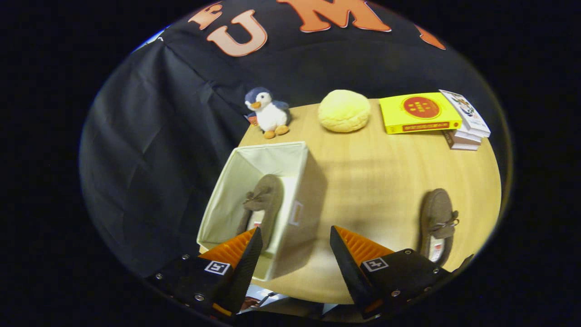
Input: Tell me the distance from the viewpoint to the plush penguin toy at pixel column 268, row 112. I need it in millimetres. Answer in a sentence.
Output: The depth is 497 mm.
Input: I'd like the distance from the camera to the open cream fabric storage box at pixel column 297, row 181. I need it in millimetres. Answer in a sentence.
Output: I'd say 221 mm.
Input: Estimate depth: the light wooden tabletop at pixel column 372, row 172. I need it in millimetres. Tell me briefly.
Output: Approximately 342 mm.
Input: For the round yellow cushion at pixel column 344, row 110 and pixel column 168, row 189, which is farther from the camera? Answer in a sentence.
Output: Pixel column 168, row 189 is the more distant one.
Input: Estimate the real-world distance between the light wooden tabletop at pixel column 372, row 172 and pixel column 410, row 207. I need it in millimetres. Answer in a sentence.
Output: It's about 143 mm.
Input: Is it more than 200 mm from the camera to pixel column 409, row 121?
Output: Yep.
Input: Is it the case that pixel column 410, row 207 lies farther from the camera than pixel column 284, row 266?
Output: Yep.
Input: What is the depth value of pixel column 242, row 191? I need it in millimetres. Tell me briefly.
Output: 372 mm, roughly.
